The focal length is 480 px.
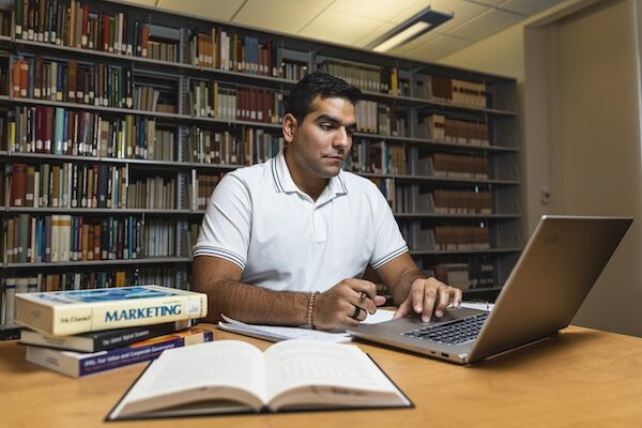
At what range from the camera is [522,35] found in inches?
158

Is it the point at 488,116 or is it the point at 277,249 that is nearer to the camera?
the point at 277,249

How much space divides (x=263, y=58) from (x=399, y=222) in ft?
5.31

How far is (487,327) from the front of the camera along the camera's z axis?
64 centimetres

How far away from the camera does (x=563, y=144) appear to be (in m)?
3.99

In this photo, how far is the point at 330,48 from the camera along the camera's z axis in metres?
3.55

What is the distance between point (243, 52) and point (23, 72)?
1.27m

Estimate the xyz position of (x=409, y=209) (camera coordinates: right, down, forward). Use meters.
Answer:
(0.70, -0.04, 3.82)

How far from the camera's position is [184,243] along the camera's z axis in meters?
3.04

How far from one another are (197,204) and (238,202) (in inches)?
66.8

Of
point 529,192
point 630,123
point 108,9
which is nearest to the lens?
point 108,9

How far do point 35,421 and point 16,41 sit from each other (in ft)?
8.80

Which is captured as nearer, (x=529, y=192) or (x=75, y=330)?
(x=75, y=330)

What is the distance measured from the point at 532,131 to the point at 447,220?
1.04m

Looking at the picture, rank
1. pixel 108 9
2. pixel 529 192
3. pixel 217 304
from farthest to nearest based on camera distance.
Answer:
1. pixel 529 192
2. pixel 108 9
3. pixel 217 304

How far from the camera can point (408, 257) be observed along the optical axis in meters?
1.60

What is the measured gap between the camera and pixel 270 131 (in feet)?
10.8

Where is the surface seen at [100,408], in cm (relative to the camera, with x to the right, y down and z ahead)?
(-24, 21, 52)

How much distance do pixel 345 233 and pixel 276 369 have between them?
94 cm

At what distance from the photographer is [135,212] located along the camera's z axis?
284 cm

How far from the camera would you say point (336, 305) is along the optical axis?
0.88 meters

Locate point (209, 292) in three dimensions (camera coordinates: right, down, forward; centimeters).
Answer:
(-26, 18, 113)

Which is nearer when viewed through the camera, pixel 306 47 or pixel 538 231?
pixel 538 231
